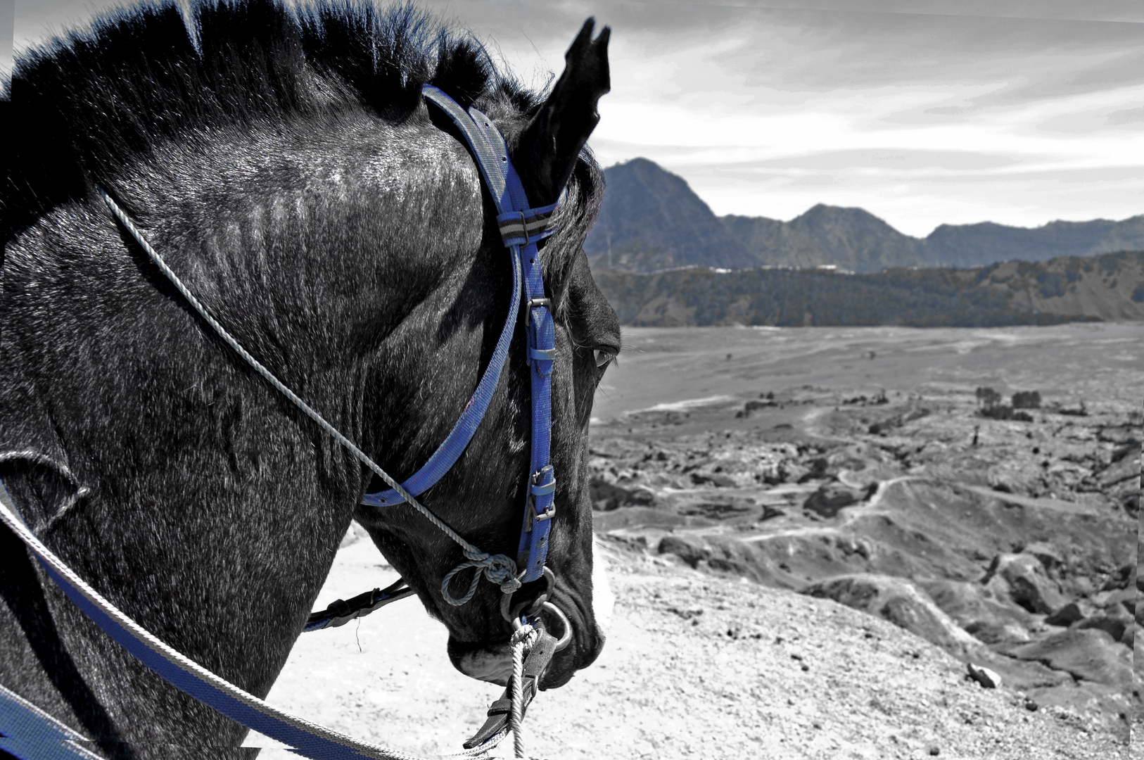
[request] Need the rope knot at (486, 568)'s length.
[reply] approx. 7.8 cm
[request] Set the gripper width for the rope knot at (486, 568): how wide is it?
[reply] approx. 5.1 cm
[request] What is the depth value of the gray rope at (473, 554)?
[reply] approx. 96.0 cm
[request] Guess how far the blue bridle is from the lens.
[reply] approx. 91.2 cm
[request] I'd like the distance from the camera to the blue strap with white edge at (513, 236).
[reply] approx. 89.4 cm
